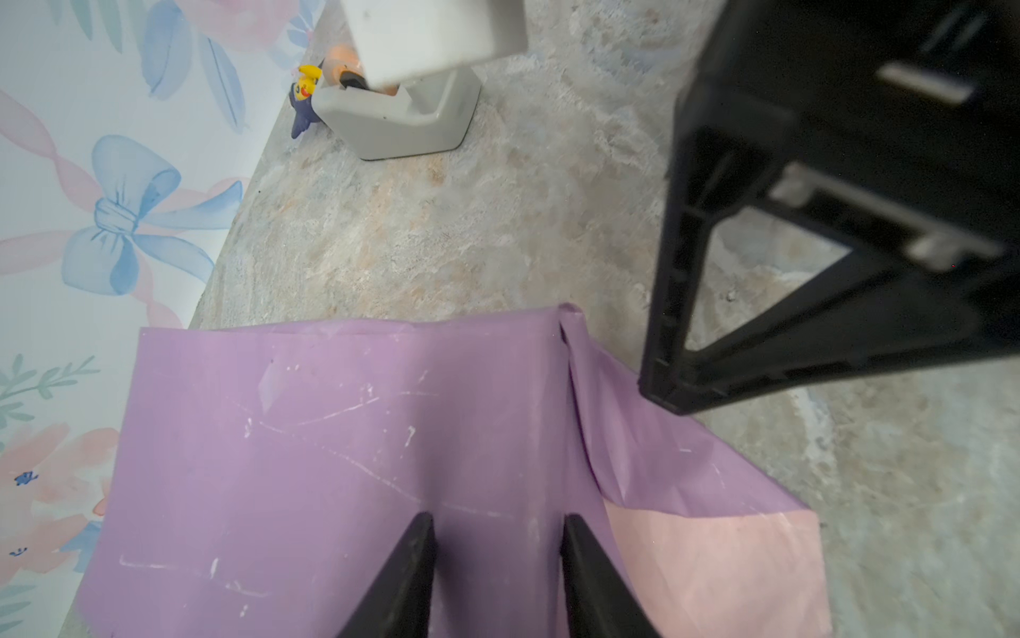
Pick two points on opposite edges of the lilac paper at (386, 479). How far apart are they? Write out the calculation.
Physical size ≈ 26.1 cm
Endpoints: (110, 495), (746, 460)
Apparent size = sqrt((746 - 110)^2 + (495 - 460)^2) = 637 px
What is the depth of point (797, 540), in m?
0.12
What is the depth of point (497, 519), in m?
0.09
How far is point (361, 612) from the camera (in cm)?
6.3
